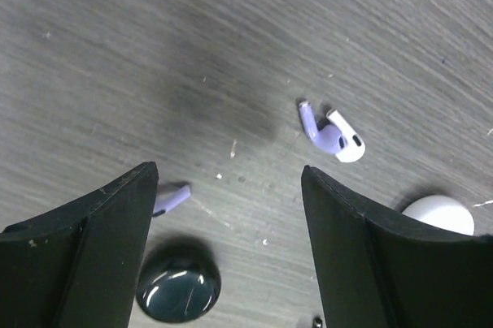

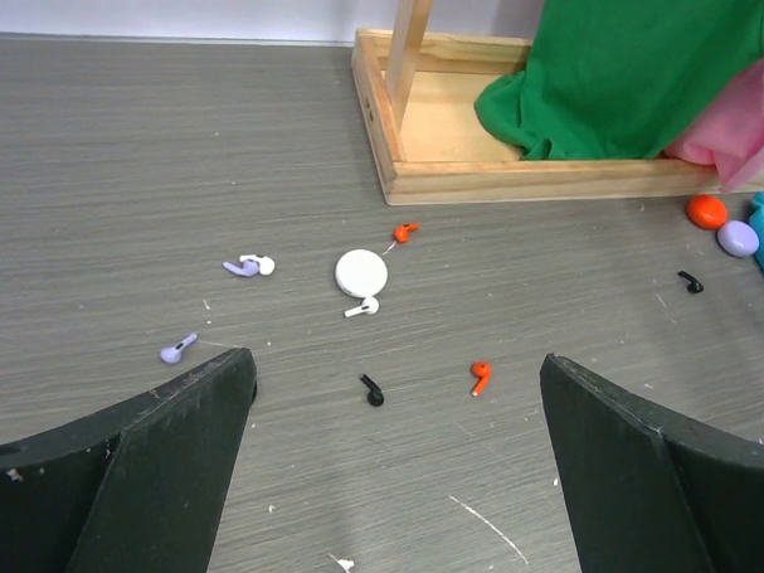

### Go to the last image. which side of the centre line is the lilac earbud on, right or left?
left

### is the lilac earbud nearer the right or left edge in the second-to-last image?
right

